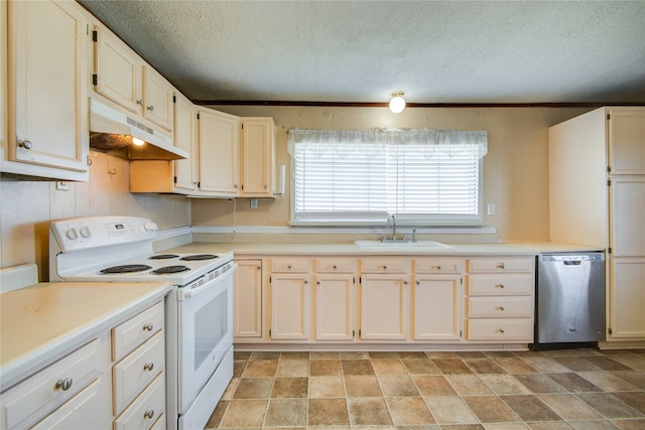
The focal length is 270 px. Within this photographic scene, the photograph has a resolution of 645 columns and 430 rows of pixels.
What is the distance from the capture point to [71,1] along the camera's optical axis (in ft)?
3.79

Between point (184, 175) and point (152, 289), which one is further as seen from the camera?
point (184, 175)

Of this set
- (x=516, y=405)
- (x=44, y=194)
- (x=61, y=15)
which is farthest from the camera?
(x=516, y=405)

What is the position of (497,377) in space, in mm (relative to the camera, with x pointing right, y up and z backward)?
(1300, -1206, -2014)

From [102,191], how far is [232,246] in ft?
3.54

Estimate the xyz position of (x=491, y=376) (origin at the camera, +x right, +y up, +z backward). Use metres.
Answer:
(1.26, -1.21, -2.03)

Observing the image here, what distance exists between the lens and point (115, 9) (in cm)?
156

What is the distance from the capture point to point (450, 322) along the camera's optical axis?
2.33 m

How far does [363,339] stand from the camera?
2.33 meters

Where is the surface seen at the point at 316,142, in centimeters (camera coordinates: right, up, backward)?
(-6, 75, -281)

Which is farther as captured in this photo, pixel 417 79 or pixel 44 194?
pixel 417 79

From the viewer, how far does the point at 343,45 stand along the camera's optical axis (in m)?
1.87

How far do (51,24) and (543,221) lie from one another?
397 cm

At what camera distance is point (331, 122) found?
9.37ft

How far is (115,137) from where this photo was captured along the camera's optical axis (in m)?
1.44

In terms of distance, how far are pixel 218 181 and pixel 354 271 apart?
1438 millimetres

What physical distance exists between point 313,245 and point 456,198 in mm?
1591

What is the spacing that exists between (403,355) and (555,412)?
0.98 meters

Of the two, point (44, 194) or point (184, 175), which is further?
point (184, 175)

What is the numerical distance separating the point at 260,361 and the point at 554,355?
247 cm

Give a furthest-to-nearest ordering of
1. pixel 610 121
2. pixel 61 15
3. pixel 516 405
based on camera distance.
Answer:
pixel 610 121
pixel 516 405
pixel 61 15

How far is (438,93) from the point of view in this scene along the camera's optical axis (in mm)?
2611

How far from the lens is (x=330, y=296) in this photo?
2314 mm
